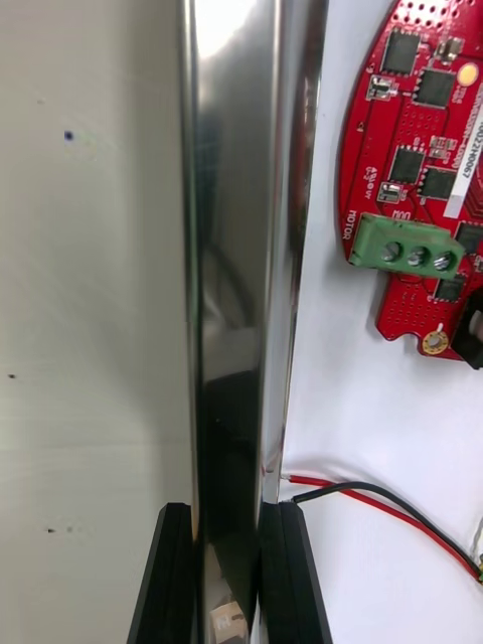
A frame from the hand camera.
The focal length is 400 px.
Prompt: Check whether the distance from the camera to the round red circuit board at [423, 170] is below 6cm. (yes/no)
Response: no

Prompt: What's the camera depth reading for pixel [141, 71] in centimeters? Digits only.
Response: 8.1

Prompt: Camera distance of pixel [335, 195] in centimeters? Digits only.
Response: 9.9

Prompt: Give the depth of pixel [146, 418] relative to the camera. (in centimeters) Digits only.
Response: 11.5

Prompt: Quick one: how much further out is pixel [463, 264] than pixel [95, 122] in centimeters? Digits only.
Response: 2.1

